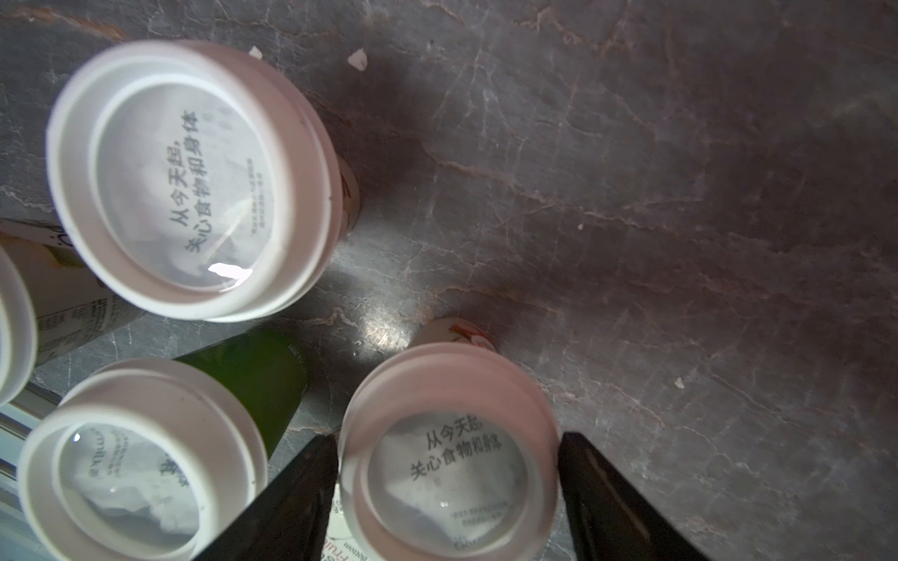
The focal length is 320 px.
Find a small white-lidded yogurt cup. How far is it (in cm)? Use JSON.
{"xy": [201, 197], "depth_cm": 9.4}
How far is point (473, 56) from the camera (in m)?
0.142
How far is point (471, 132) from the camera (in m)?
0.148
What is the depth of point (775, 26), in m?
0.135
